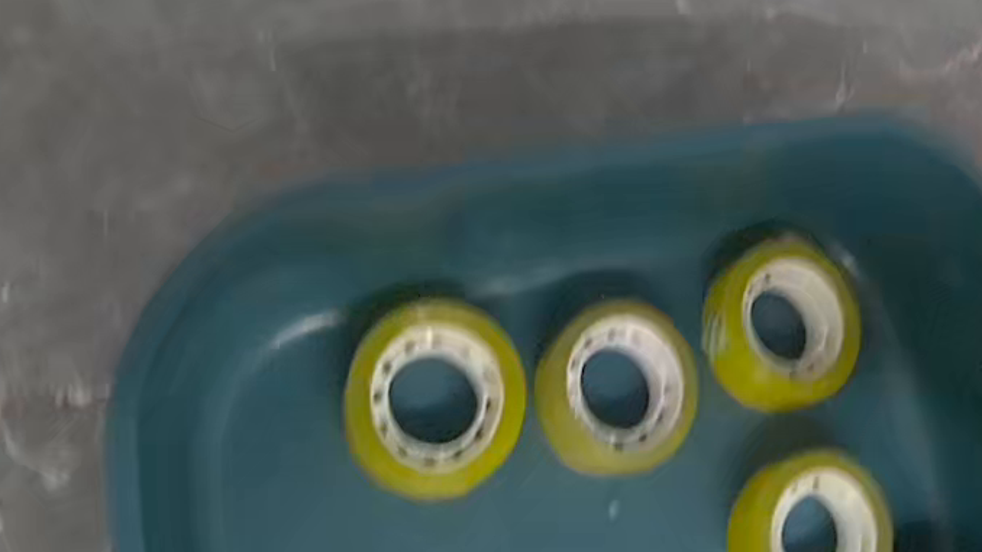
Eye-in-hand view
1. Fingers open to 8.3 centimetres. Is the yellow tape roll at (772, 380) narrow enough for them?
Yes.
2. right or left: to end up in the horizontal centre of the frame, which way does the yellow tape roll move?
left
